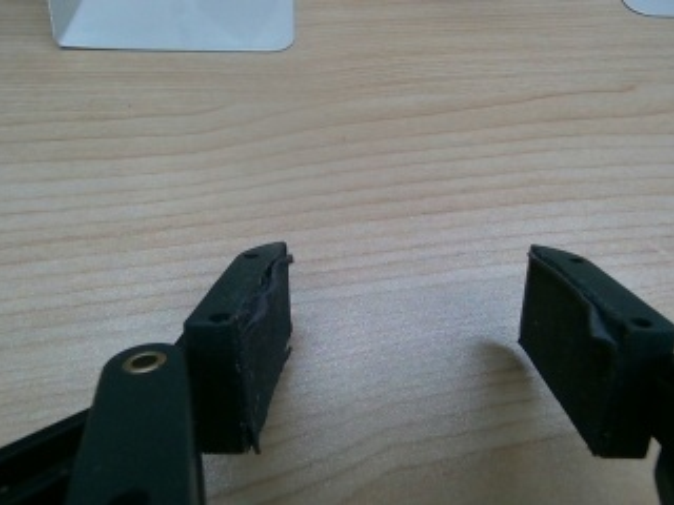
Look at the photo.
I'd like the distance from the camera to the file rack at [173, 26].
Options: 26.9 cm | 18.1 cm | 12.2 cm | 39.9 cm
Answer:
18.1 cm
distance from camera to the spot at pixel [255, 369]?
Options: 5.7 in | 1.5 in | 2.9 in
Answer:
2.9 in
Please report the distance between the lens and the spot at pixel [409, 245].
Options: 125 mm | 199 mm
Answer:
125 mm
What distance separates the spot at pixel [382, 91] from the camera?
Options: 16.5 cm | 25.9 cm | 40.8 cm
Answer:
16.5 cm
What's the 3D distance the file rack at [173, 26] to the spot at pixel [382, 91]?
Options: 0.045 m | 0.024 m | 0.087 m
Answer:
0.087 m
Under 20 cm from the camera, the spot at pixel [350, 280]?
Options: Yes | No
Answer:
Yes
